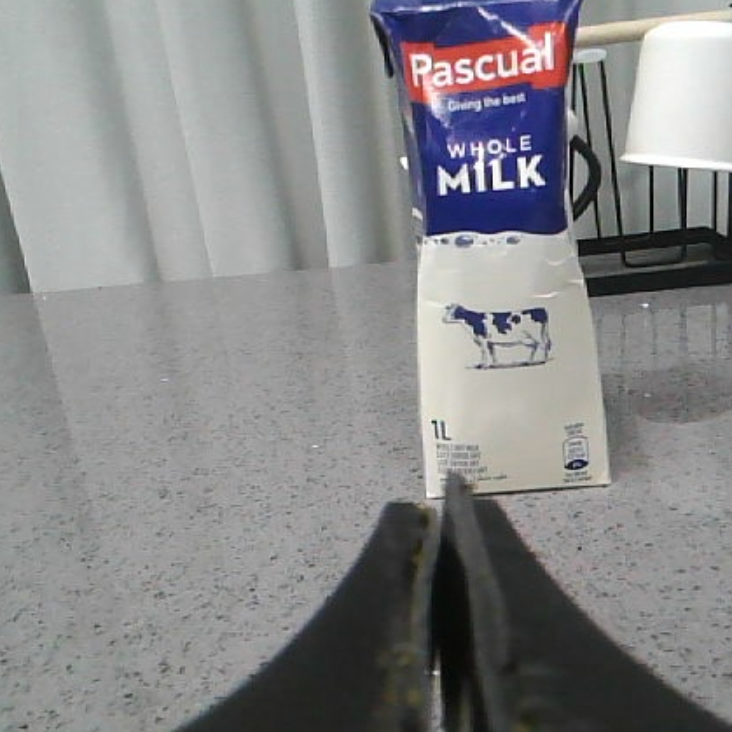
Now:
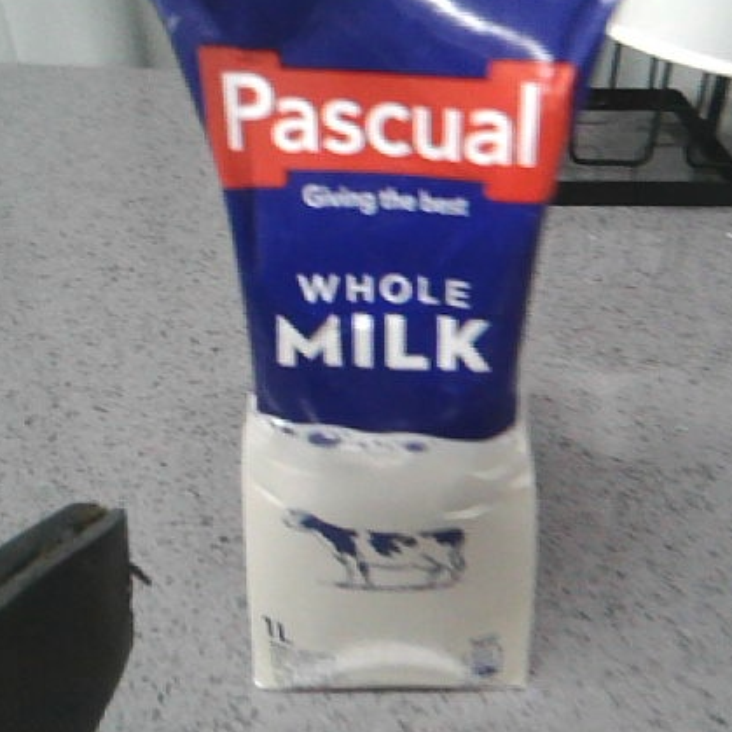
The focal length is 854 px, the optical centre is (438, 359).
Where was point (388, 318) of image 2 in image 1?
[492, 162]
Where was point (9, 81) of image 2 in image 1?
[207, 280]
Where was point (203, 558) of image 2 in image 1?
[383, 457]
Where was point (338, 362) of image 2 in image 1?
[468, 190]
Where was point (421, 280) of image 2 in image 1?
[506, 140]
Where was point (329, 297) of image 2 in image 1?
[462, 154]
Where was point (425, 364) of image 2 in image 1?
[513, 185]
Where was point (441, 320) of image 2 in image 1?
[518, 160]
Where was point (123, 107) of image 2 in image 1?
[289, 283]
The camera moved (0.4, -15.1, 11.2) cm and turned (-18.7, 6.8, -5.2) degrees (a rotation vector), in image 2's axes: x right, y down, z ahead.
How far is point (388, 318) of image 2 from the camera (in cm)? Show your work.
Match in image 1: (492, 162)
Lens distortion: small
Without the rotation = (492, 162) rotated by (18.7, -6.8, 5.2) degrees = (424, -165)
Disparity in y = -165 − 318 = -483 px
Pixels from centre = -165 − 359 = -524 px
Depth = (focal length × move down − pixels from centre × move ahead) / disparity = (854 × (-15.1) − (-524) × 11.2) / (-483) = (-12895.4 − (-5868.8)) / (-483) = -7026.6 / (-483) = 14.5 cm
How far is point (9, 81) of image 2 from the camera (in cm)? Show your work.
Match in image 1: (207, 280)
Lens distortion: small
Without the rotation = (207, 280) rotated by (18.7, -6.8, 5.2) degrees = (88, -61)
Disparity in y = -61 − 81 = -142 px
Pixels from centre = -61 − 359 = -420 px
Depth = (focal length × move down − pixels from centre × move ahead) / disparity = (854 × (-15.1) − (-420) × 11.2) / (-142) = (-12895.4 − (-4704)) / (-142) = -8191.4 / (-142) = 57.7 cm
